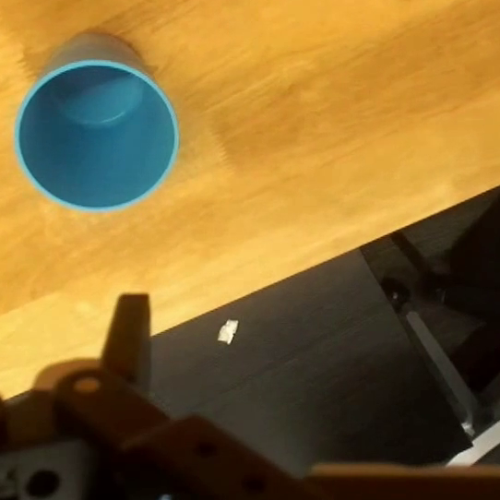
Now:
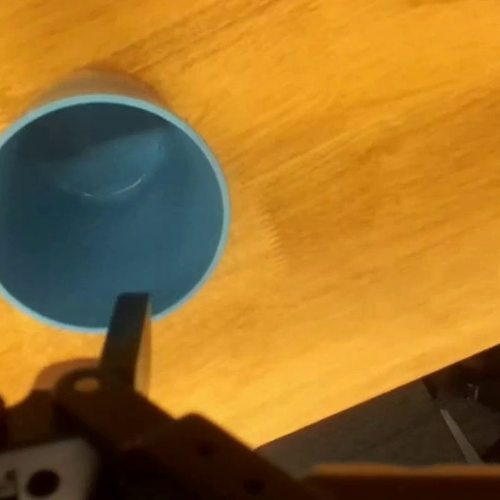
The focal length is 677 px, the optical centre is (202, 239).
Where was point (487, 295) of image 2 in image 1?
[385, 194]
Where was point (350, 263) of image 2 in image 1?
[280, 170]
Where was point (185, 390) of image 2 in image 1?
[163, 265]
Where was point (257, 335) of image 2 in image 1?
[214, 223]
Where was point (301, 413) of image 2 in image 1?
[249, 282]
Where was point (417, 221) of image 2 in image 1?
[328, 139]
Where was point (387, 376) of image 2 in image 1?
[313, 255]
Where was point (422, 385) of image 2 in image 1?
[374, 278]
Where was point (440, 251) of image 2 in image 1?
[347, 161]
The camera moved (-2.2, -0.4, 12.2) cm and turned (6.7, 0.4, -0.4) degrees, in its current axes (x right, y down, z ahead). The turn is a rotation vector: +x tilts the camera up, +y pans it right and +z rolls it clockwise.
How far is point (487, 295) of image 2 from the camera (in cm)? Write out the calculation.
In image 1: (385, 194)
Lens distortion: small
Corrected for the turn = (385, 194) rotated by (-6.7, -0.4, 0.4) degrees = (380, 275)
Parallax in x = 380 - 487 = -107 px
Pixels from centre = 380 - 202 = 178 px
Depth = (focal length * move right - pixels from centre * move ahead) / parallax = (677 * (-2.2) - 178 * 12.2) / (-107) = (-1489.4 - 2171.6) / (-107) = -3661 / (-107) = 34.2 cm
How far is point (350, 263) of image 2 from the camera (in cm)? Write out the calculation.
In image 1: (280, 170)
Lens distortion: small
Corrected for the turn = (280, 170) rotated by (-6.7, -0.4, 0.4) degrees = (275, 250)
Parallax in x = 275 - 350 = -75 px
Pixels from centre = 275 - 202 = 73 px
Depth = (focal length * move right - pixels from centre * move ahead) / parallax = (677 * (-2.2) - 73 * 12.2) / (-75) = (-1489.4 - 890.6) / (-75) = -2380 / (-75) = 31.7 cm
